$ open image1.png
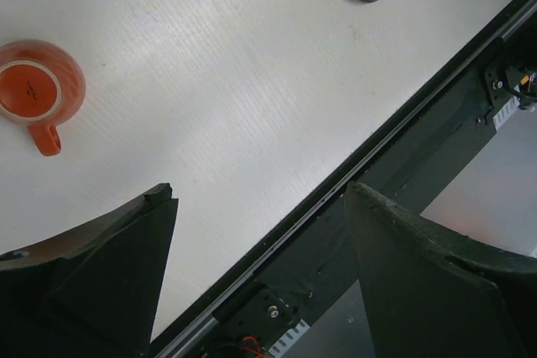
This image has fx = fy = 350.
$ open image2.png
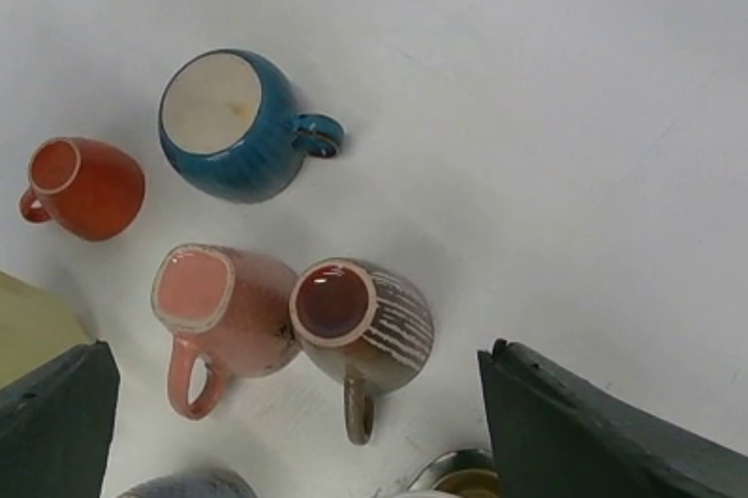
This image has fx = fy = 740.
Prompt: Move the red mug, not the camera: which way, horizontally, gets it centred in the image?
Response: right

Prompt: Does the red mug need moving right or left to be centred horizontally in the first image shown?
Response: right

